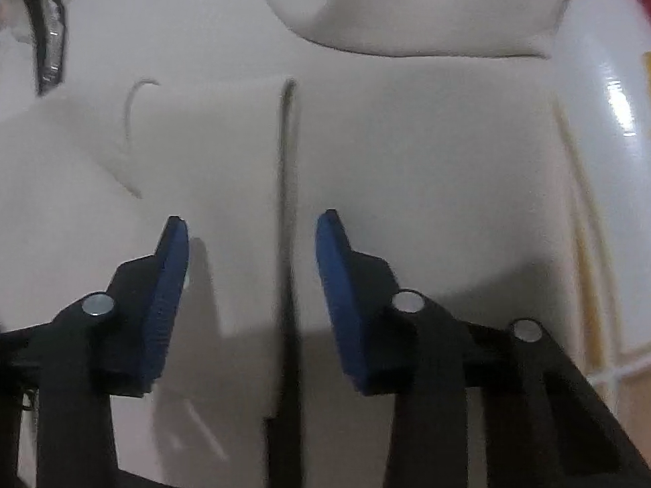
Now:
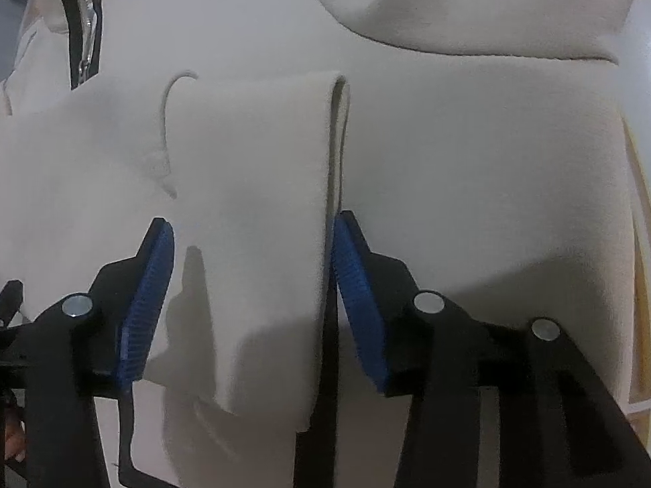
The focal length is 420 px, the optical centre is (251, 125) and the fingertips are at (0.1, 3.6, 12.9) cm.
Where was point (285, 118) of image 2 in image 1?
[241, 120]
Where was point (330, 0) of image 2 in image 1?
[281, 7]
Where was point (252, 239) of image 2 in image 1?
[215, 235]
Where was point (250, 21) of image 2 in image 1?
[207, 28]
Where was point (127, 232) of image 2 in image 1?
[92, 235]
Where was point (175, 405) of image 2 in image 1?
[164, 402]
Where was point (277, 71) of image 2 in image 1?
[232, 76]
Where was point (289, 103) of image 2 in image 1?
[245, 106]
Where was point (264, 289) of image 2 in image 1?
[229, 286]
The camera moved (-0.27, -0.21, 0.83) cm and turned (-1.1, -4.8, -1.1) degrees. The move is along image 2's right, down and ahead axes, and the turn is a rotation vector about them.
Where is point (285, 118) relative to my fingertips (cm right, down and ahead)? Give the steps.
Match in image 1: (241, 120)
Lens distortion: small
Corrected for the turn = (241, 120) rotated by (1.1, 4.8, 1.1) degrees = (276, 112)
Parallax in x = 276 - 285 = -9 px, too small to triangulate
Depth ≈ 12.6 cm
Right of the camera = (x - centre x) · depth / focal length = (285 - 251) · 12.6 / 420 = 1.0 cm
Down from the camera = (y - centre y) · depth / focal length = (118 - 125) · 12.6 / 420 = -0.2 cm
Offset = (right, down, depth) - fingertips = (1.0, -0.2, 12.6) - (0.1, 3.6, 12.9) = (0.9, -3.8, -0.3) cm
If I closed now, would that point be between the fingertips? no
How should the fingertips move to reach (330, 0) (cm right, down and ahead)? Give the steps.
Match in image 1: (281, 7)
Lens distortion: too large to triangulate
Depth ≈ 13.9 cm
Right of the camera ≈ 2.7 cm
Down from the camera ≈ -4.4 cm
Offset = (right, down, depth) - fingertips = (2.7, -4.4, 13.9) - (0.1, 3.6, 12.9) = (2.6, -8.0, 1.0) cm
If I closed now, would that point be between the fingertips? no
